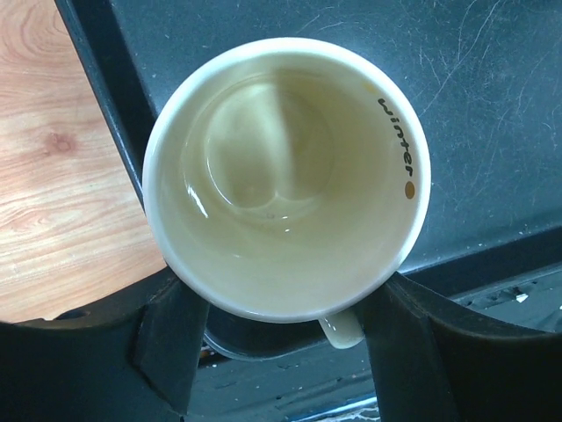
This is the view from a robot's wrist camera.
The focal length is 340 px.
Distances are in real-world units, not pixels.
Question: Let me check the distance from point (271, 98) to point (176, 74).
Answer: 6.3 centimetres.

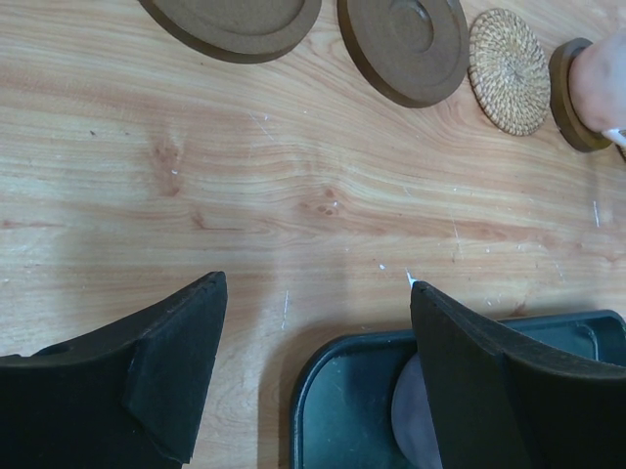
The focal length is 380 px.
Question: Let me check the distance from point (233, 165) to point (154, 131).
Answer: 4.1 centimetres.

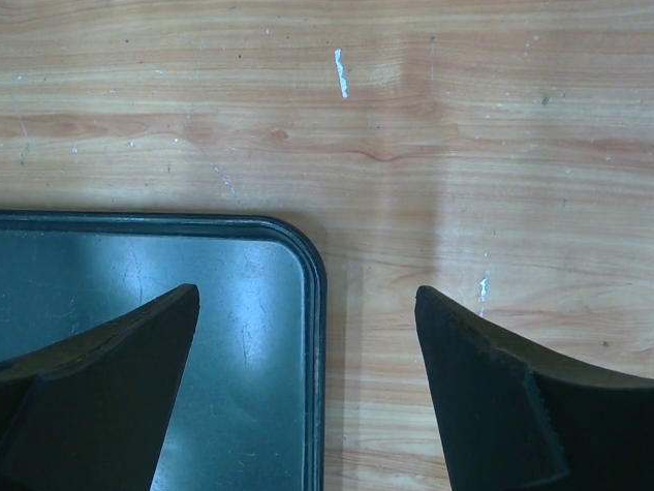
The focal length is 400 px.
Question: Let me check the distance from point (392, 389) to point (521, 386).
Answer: 17.8 centimetres.

